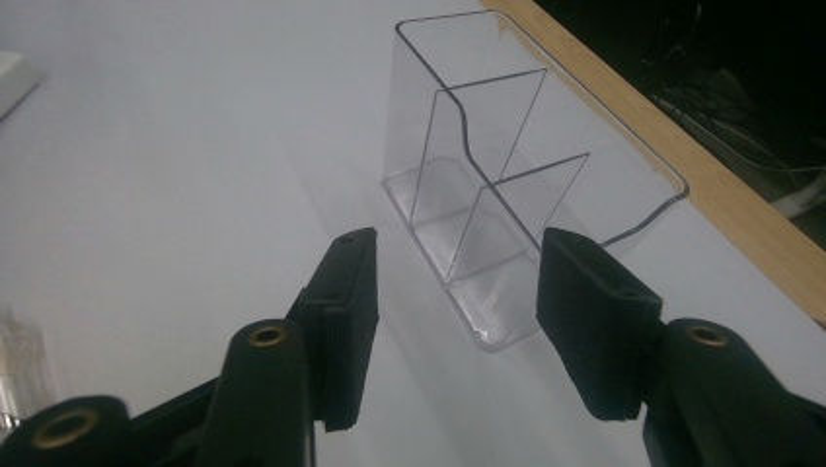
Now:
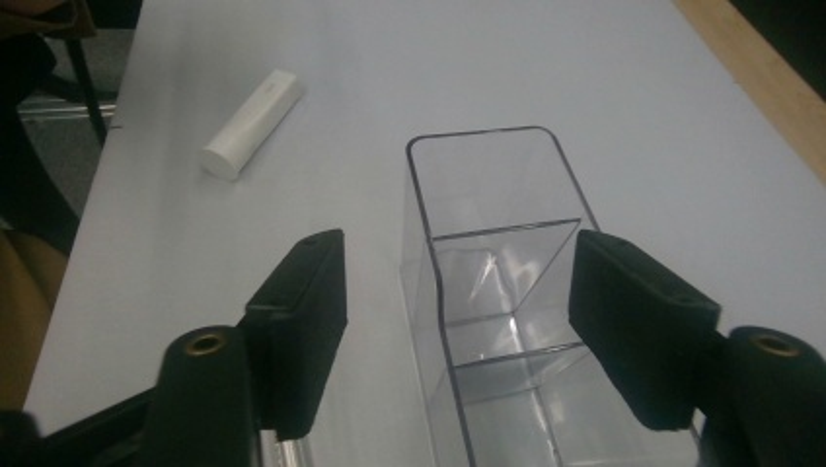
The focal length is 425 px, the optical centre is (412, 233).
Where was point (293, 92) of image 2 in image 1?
[23, 73]
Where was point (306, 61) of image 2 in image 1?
[49, 45]
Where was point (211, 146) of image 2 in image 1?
out of view
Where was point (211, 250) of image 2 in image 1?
out of view
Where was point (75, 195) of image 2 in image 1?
out of view
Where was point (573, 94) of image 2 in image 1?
[359, 50]
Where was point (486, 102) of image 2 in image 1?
[268, 66]
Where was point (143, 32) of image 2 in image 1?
out of view
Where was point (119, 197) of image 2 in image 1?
out of view
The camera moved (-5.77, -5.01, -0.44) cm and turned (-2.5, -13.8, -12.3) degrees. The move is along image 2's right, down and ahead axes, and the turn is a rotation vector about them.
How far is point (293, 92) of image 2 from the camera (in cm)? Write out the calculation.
Match in image 1: (23, 73)
Lens distortion: small
Without the rotation = (23, 73) rotated by (2.5, 13.8, 12.3) degrees = (210, 19)
Shift in x = 210 - 293 = -83 px
Pixels from centre = 210 - 412 = -202 px
Depth = (focal length * move right - pixels from centre * move ahead) / shift = (425 * (-5.77) - (-202) * (-0.44)) / (-83) = (-2452.25 - 88.88) / (-83) = -2541.13 / (-83) = 30.6 cm
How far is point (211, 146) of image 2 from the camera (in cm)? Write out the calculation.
Match in image 1: out of view, so can't triangulate
Estimated depth: about 25.6 cm
